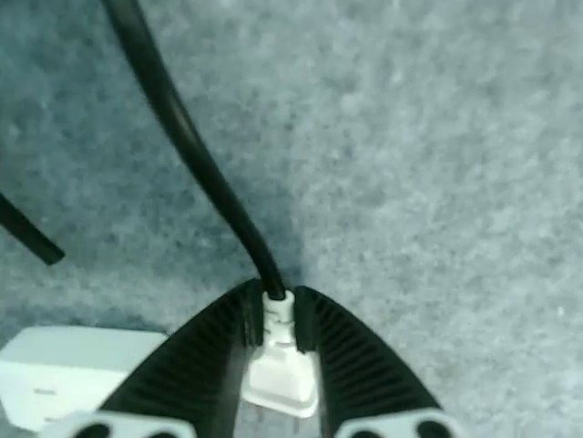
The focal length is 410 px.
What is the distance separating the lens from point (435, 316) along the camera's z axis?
4.85 inches

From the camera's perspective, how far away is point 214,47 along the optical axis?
9.1 centimetres

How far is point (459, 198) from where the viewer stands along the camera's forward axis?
106 mm

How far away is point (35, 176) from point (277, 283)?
0.07 m

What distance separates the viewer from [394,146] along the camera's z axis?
0.327 ft

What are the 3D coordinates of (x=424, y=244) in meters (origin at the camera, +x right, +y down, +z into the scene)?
(0.033, 0.007, 0.112)

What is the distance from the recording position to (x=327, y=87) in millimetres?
94

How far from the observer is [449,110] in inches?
3.77

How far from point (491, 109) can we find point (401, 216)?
3.3 centimetres

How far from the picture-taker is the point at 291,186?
10.4 centimetres

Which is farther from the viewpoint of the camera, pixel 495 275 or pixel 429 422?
pixel 495 275

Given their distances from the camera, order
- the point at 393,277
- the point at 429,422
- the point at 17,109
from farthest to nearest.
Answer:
the point at 393,277
the point at 17,109
the point at 429,422

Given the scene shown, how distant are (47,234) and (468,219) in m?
0.11

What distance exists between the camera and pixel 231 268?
115 millimetres

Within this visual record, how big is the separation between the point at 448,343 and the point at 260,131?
0.284 feet

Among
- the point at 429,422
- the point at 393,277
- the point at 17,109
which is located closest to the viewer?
the point at 429,422

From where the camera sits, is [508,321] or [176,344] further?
[508,321]

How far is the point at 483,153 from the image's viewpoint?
10.0 cm

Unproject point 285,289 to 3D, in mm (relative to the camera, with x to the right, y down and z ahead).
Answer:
(-5, 19, 112)

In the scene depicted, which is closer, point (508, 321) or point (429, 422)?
point (429, 422)

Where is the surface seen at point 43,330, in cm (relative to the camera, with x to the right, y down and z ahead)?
(-7.8, 3.4, 12.4)

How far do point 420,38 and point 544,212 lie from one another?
56mm
